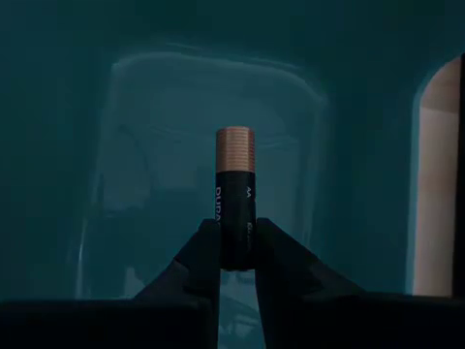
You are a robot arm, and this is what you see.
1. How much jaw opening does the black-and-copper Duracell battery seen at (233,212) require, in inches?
0.5 inches.
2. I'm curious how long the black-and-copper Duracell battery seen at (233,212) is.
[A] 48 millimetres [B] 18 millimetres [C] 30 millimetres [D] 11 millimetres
[A]
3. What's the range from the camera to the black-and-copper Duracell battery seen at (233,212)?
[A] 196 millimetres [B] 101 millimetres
[B]
